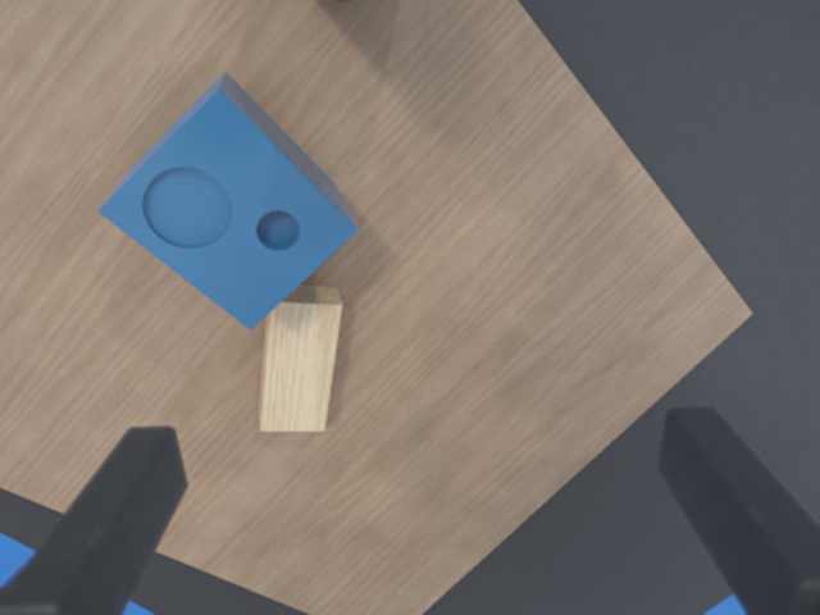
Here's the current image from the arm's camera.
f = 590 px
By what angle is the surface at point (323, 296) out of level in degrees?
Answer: 90°
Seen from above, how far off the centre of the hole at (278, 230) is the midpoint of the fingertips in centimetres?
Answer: 2.0 centimeters
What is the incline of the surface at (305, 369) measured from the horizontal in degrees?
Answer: 0°
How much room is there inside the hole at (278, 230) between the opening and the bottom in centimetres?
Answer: 1.0 centimeters
